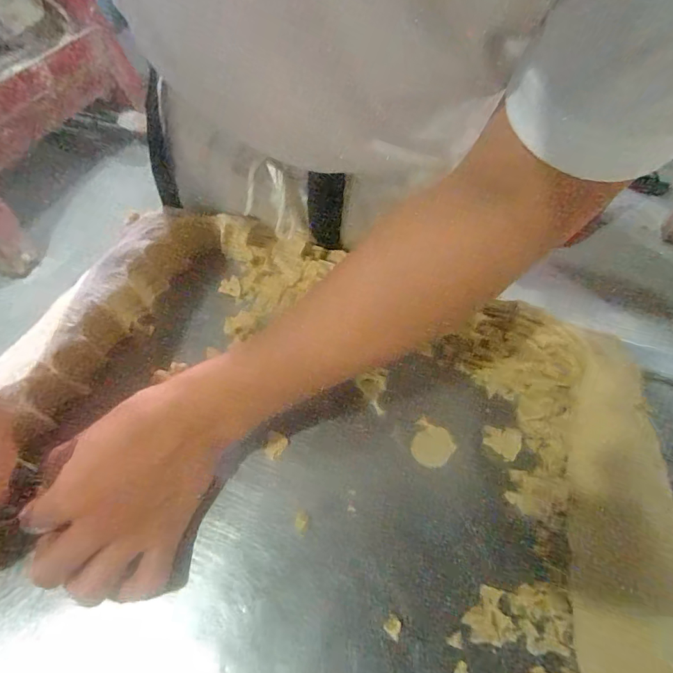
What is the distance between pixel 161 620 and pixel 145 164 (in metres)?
2.119

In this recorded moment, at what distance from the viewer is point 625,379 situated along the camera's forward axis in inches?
13.56

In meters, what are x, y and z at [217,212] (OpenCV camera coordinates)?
(-0.114, -0.119, 0.428)

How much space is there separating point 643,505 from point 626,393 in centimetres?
8.9

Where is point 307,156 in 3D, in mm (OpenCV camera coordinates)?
(-23, -139, 346)

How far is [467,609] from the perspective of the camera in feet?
0.906

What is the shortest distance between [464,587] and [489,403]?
0.444ft

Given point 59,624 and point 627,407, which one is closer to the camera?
point 59,624

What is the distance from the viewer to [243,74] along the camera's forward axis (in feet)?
0.892

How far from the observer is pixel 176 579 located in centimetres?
28.5

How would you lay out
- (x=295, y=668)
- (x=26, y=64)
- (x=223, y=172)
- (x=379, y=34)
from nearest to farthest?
(x=379, y=34)
(x=295, y=668)
(x=223, y=172)
(x=26, y=64)

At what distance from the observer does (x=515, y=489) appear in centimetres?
31.7

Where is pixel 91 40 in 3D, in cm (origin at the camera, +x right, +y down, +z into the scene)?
(-81.7, -98.8, 149.2)

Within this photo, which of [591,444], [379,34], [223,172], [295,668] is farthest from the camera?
[223,172]

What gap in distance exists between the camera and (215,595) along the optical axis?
284 millimetres

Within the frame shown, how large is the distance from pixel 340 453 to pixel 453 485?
8.6 cm

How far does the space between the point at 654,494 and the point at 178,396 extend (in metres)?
0.315

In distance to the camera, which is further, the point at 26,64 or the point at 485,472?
the point at 26,64

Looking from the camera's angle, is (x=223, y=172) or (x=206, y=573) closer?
(x=206, y=573)

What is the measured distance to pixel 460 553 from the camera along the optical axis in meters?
0.298

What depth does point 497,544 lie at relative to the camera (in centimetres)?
29.9

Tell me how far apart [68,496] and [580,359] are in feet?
1.218

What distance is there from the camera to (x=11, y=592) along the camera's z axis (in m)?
0.283
